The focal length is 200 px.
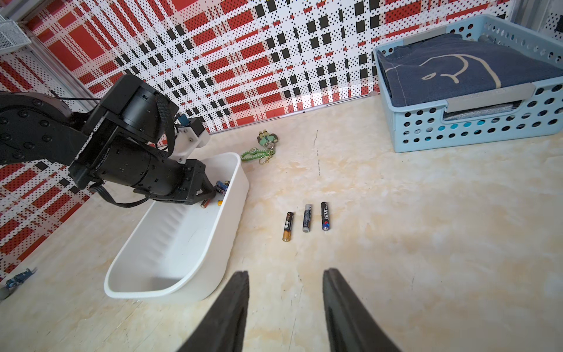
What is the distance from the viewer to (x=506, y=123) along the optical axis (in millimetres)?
262

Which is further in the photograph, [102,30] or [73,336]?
[102,30]

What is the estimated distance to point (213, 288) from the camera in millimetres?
258

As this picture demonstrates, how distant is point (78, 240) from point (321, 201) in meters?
0.603

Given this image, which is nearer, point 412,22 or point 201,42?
point 412,22

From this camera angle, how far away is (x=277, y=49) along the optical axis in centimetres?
53.0

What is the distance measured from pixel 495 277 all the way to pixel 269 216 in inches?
10.55

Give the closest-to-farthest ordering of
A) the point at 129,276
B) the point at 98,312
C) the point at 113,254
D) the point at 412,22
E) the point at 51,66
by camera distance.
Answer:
the point at 129,276
the point at 98,312
the point at 113,254
the point at 412,22
the point at 51,66

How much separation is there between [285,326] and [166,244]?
0.819 feet

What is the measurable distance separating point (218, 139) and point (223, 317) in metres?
0.594

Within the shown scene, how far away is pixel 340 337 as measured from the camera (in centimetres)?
7.6

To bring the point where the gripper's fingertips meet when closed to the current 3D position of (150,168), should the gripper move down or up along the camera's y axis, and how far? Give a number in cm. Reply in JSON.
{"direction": "up", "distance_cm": 5.7}

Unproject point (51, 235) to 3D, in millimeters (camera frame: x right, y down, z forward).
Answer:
(-649, 163, 549)

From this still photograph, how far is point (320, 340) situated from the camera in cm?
19.7

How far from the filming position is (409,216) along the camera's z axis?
254 mm

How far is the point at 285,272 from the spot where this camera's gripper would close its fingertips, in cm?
17.7

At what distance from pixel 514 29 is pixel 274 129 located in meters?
0.474

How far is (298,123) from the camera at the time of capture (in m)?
0.519

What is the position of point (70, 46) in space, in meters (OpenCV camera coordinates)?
(-0.662, -0.366, 0.610)

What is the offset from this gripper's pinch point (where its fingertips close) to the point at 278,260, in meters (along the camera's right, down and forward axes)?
(-0.007, 0.061, 0.177)

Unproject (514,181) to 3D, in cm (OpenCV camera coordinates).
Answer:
(28.2, 0.9, 23.9)

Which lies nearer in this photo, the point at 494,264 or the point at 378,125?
the point at 494,264

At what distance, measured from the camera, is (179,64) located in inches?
23.55

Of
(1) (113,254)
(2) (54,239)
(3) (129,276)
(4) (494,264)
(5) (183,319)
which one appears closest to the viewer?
(4) (494,264)

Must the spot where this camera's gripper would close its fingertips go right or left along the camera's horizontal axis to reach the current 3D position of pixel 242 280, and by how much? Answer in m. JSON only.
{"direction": "left", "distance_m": 0.020}

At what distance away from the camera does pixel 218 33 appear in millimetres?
527

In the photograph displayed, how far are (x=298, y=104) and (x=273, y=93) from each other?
3.33 inches
